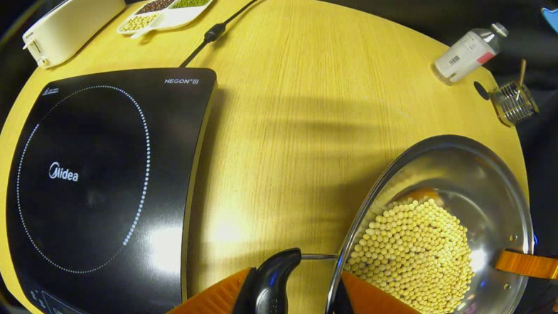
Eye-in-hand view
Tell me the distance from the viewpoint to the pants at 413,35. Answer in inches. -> no pants in view
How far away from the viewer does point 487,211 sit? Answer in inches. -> 6
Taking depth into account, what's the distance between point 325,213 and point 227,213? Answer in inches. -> 4
